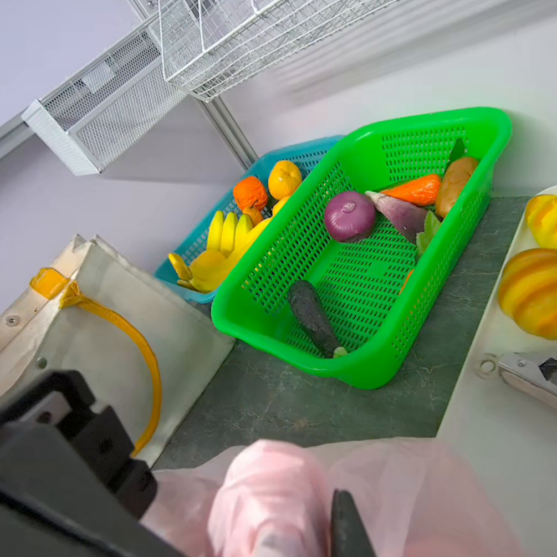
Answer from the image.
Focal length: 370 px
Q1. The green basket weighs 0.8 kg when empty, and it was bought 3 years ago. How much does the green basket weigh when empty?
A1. 0.8 kg

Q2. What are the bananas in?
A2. The blue basket

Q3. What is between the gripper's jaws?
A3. Thin pink plastic, like a bag

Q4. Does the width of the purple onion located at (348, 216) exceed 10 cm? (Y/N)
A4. N

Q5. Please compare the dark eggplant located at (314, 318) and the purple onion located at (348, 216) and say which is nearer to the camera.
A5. dark eggplant

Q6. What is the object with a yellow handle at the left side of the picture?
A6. It is a pale cream-coloured bag.

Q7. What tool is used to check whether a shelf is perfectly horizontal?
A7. A spirit level

